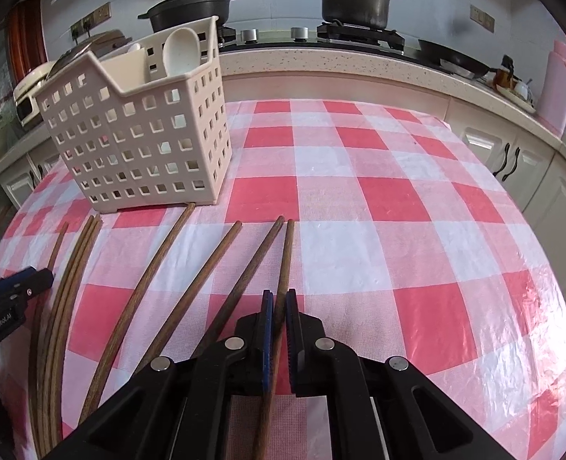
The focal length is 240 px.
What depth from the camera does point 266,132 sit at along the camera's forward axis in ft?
0.905

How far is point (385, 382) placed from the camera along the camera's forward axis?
0.061 meters

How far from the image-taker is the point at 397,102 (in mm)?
362

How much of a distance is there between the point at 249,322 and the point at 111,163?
16.2 cm

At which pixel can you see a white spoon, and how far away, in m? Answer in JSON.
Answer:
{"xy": [180, 50], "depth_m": 0.142}

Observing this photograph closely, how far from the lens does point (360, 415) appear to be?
4.5 cm

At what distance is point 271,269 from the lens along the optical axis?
14.6 cm

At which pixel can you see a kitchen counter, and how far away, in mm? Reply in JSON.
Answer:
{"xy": [353, 64], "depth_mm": 307}

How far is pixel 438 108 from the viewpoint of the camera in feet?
1.178

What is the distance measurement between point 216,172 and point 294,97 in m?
0.279

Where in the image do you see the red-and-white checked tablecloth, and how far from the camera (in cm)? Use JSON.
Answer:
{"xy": [372, 202], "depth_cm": 18.5}

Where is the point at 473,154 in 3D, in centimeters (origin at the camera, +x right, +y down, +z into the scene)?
(29.5, -12.0, 26.3)

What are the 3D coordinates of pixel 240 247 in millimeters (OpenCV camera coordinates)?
(-29, 11, 158)

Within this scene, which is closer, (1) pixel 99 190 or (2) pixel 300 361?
(2) pixel 300 361

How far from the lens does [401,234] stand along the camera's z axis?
16.1cm

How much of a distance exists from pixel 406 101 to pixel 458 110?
0.145 m

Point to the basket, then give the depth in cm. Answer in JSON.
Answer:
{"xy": [142, 141], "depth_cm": 13.6}

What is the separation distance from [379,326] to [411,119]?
364 mm

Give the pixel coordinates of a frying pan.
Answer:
[457, 61]

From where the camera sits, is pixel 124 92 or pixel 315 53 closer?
pixel 124 92

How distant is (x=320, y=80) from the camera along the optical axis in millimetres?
342

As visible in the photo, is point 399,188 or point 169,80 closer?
point 169,80
